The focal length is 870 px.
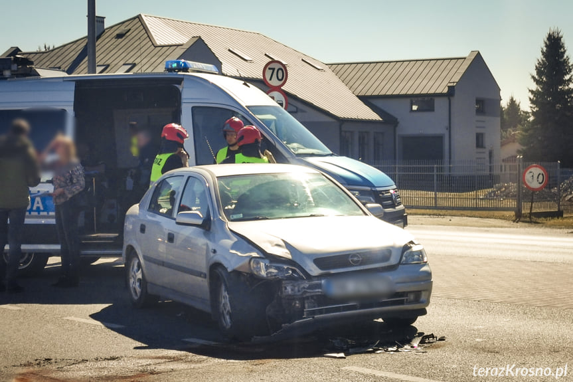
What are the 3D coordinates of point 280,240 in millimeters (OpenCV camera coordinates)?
(-51, 426, 7438)

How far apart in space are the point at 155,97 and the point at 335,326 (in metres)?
7.07

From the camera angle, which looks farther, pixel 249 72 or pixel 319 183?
pixel 249 72

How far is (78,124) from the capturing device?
42.5ft

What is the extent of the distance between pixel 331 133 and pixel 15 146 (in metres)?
35.8

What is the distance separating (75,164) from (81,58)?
39.2m

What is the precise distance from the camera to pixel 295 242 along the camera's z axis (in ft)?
24.2

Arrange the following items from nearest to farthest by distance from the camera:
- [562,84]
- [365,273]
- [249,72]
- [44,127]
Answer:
[365,273] < [44,127] < [249,72] < [562,84]

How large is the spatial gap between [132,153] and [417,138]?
39.0 metres

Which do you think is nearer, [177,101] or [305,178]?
[305,178]

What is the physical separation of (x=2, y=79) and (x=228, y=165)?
5576mm

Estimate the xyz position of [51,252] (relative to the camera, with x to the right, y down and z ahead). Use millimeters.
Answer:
(-3270, 850, 12094)

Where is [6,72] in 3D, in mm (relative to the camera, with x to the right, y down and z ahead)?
(-4271, -1801, 13250)

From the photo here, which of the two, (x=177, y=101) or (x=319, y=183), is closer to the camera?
(x=319, y=183)

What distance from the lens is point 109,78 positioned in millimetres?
12602

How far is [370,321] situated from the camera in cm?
841

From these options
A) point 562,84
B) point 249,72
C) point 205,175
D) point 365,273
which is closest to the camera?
point 365,273

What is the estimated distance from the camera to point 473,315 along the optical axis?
29.2 feet

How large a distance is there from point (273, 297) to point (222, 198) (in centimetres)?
150

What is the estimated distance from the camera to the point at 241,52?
1896 inches

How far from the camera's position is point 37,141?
12570 mm

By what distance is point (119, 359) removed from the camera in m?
6.91

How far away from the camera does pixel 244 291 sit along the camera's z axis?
7.36 metres
